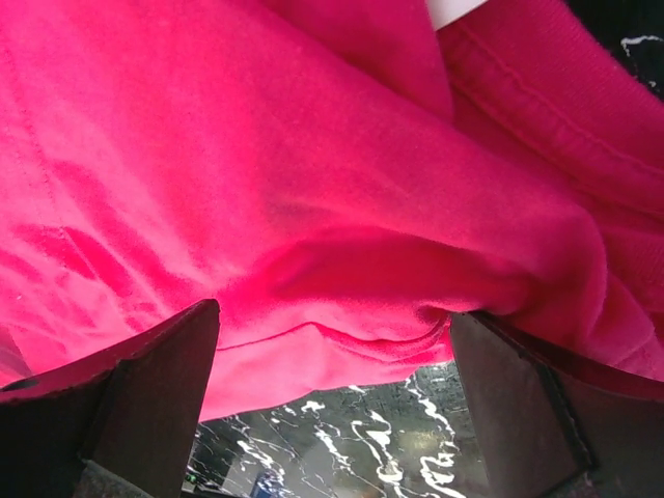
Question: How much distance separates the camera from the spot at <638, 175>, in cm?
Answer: Approx. 9.9 cm

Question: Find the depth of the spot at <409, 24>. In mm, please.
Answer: Approx. 90 mm

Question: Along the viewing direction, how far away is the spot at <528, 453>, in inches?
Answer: Approx. 3.5 in

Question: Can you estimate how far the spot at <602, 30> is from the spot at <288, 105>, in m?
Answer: Approx. 0.072 m

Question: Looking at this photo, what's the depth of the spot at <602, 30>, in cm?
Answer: Approx. 8.6 cm

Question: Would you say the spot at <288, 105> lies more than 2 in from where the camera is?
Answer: Yes

